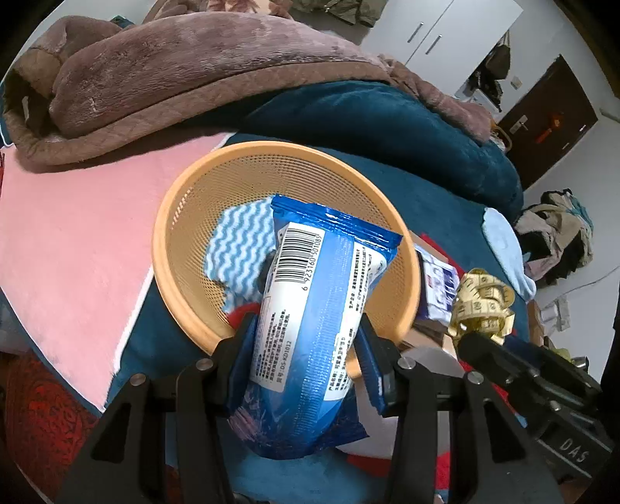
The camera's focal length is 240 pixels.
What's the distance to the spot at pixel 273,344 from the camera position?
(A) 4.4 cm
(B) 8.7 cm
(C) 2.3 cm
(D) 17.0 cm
(B)
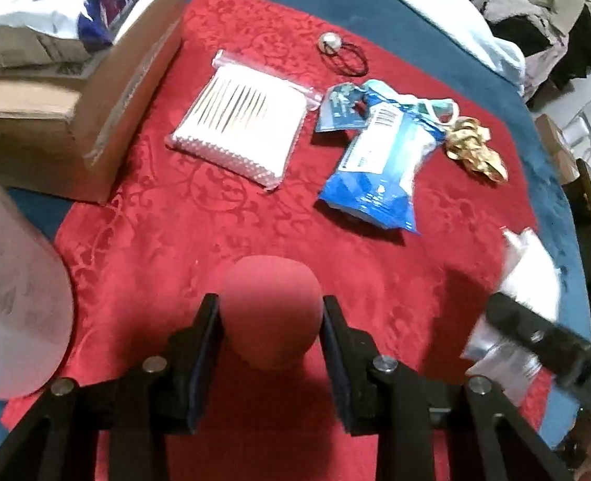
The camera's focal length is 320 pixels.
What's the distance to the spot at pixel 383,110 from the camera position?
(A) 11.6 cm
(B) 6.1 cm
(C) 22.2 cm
(C)
